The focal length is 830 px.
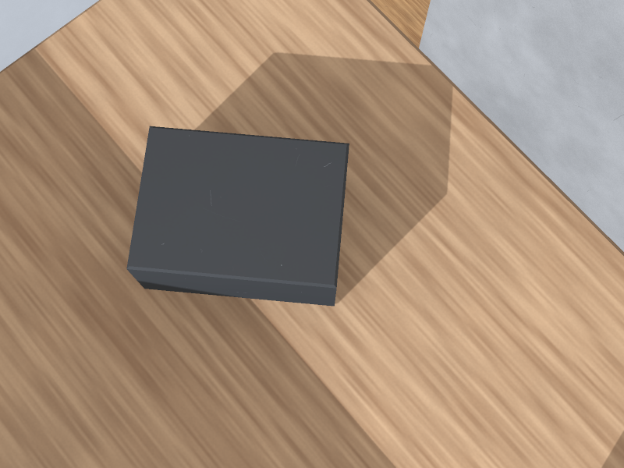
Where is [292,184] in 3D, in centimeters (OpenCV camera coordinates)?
(-0.6, -1.5, 25.9)

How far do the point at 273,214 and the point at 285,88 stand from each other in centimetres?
6.4

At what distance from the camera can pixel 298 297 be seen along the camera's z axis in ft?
0.882

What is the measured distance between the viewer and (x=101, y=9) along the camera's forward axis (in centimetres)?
30.9

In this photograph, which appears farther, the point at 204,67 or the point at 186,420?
the point at 204,67

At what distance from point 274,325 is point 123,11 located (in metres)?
0.131

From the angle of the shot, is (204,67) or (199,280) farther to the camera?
(204,67)

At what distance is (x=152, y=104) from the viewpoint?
29.8 centimetres

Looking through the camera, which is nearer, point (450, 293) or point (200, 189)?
point (200, 189)

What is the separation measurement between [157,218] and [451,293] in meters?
0.100

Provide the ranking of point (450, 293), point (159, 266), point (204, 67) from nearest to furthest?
point (159, 266) < point (450, 293) < point (204, 67)

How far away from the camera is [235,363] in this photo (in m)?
0.273

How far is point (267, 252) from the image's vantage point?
0.253 m

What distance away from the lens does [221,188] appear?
0.259 m

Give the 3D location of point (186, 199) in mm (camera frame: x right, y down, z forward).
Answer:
(-39, -11, 258)

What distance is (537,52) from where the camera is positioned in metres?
0.531

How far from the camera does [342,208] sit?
25.7 cm

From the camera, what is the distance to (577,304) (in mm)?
278

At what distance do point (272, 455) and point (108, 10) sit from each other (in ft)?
0.562

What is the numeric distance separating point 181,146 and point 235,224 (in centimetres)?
3.1

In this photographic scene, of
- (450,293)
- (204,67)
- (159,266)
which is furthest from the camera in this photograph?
(204,67)

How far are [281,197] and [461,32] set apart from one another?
377 millimetres

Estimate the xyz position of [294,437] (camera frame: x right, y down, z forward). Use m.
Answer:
(-0.006, 0.065, 0.266)
